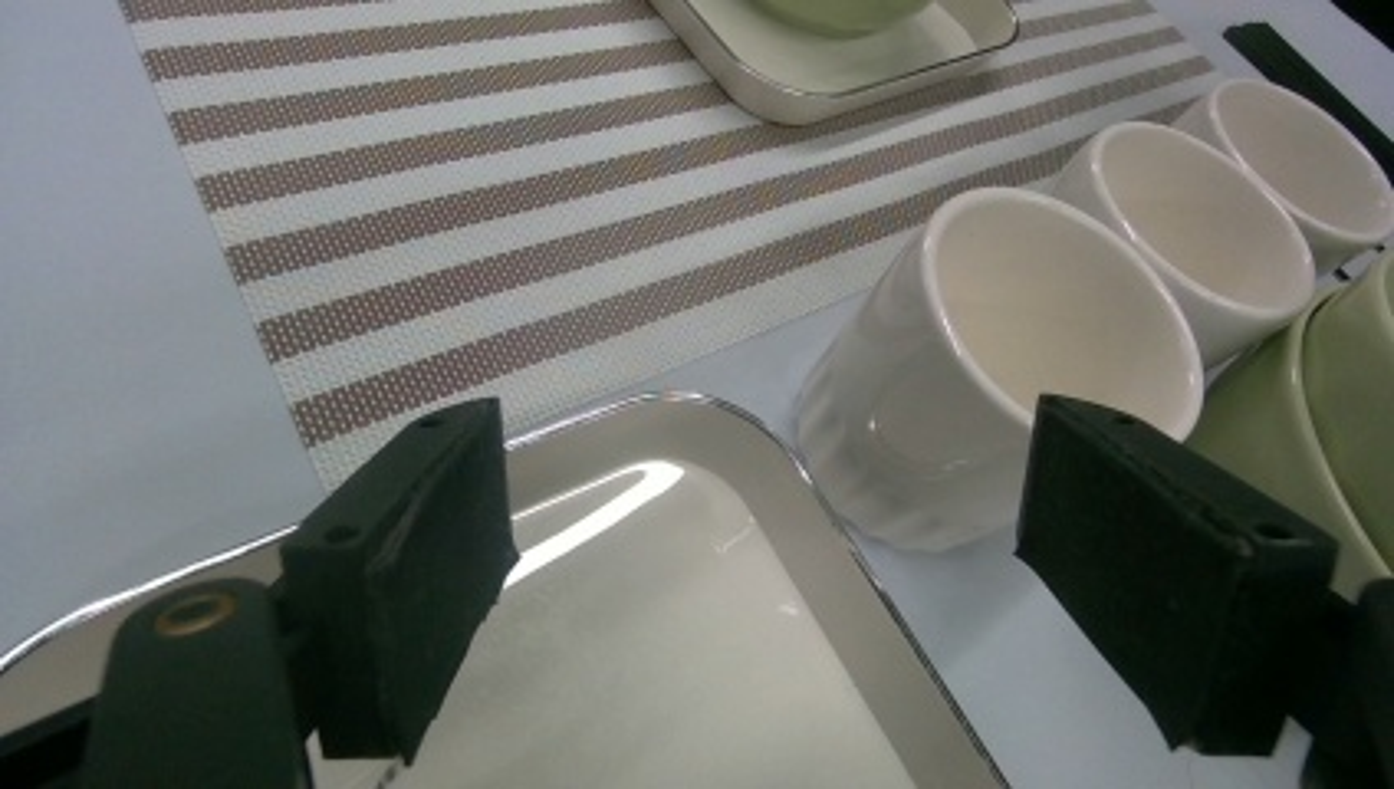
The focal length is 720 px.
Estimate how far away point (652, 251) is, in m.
0.205
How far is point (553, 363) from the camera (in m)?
0.179
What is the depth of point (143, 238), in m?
0.163
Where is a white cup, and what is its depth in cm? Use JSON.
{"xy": [1149, 179], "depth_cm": 19.1}
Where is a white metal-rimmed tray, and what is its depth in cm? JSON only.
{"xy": [695, 659], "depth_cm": 15.4}
